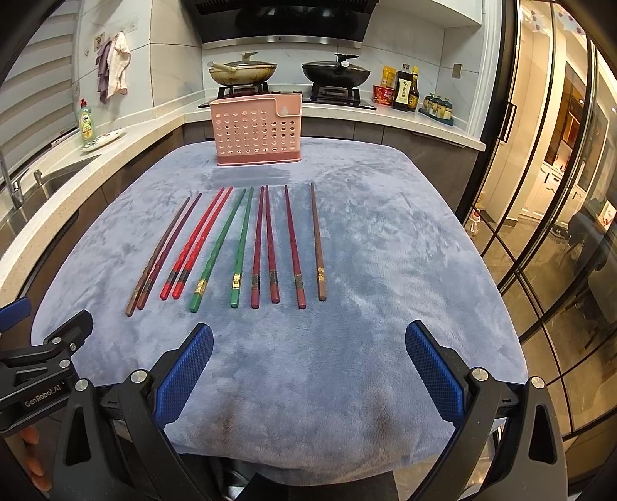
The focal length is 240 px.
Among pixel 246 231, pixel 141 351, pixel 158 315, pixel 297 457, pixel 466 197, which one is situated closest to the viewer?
pixel 297 457

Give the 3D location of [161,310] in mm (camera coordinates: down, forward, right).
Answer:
(55, 216, -158)

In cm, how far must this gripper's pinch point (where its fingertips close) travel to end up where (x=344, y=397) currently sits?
8.9

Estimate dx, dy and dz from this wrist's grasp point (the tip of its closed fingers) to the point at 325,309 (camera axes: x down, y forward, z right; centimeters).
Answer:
(1.3, 10.0, 1.4)

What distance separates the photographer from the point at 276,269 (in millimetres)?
266

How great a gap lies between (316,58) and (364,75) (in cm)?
43.1

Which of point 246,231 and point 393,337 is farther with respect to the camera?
point 246,231

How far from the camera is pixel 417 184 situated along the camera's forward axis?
445 mm

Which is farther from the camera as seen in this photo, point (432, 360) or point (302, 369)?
point (302, 369)

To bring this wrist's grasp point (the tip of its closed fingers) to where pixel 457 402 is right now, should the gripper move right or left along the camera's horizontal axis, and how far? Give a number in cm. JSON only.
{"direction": "right", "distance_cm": 4.8}

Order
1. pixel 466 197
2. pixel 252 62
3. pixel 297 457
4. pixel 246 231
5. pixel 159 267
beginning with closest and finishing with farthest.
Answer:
1. pixel 297 457
2. pixel 159 267
3. pixel 246 231
4. pixel 252 62
5. pixel 466 197

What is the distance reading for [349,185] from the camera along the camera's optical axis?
1.354 ft

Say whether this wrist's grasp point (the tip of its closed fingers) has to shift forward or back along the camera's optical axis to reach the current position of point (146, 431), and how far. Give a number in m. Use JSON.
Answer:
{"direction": "back", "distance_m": 0.088}

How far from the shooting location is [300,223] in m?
0.327

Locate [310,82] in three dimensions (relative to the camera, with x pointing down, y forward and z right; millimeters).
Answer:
(-1033, 1121, 2)

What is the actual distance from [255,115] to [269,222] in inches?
9.76

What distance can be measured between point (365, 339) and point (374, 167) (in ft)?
1.321

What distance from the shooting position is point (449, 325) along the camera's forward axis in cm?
21.7

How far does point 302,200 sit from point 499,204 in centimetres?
245.4

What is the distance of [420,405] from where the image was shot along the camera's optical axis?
159 mm

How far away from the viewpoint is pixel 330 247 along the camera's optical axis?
29.3 centimetres

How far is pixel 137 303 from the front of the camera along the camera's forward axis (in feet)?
0.700

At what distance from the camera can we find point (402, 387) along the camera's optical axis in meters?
0.172

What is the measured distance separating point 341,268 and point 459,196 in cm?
111.9

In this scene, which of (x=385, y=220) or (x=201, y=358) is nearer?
(x=201, y=358)

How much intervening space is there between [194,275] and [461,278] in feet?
1.082

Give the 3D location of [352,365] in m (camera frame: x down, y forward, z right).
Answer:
(0.091, 0.188, 0.037)
